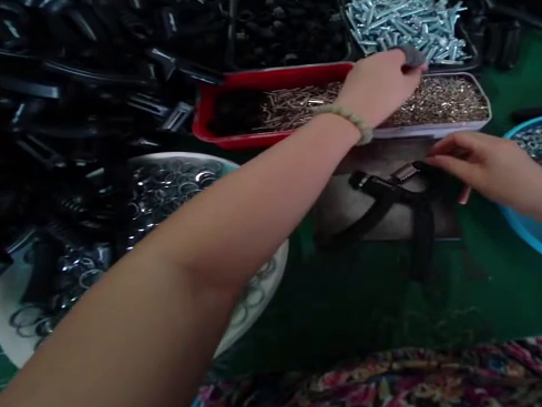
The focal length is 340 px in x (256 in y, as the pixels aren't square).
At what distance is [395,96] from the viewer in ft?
0.924

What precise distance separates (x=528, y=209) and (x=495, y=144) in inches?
3.06

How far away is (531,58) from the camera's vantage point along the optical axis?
38.5cm

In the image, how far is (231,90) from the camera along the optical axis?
0.401m

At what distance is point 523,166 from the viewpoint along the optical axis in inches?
10.24

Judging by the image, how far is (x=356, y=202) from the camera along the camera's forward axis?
374mm

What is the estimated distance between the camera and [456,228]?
0.353 metres

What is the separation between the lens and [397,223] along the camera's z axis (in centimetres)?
36.8

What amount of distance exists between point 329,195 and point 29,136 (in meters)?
0.310

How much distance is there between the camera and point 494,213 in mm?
347

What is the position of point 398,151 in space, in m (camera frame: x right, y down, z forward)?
(0.151, -0.078, 0.383)

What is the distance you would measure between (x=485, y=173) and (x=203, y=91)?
1.089 ft

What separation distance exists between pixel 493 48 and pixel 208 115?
1.385 feet

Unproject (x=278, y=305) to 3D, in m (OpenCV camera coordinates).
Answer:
(0.012, 0.124, 0.380)

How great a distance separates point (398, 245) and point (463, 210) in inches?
3.46

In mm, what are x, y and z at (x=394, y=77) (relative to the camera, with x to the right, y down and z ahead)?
(114, -154, 282)

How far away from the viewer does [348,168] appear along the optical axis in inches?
15.52
